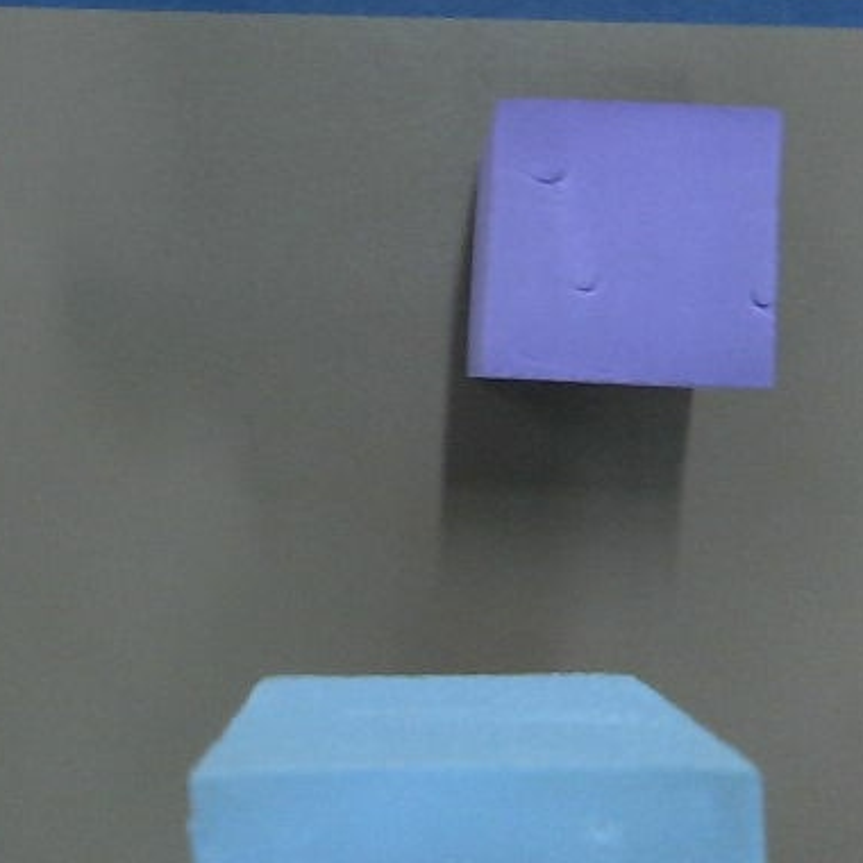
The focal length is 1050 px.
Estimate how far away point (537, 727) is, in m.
0.125
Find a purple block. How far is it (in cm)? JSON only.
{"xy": [627, 214], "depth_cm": 22.2}
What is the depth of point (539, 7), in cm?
28.6
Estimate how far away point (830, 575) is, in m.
0.274
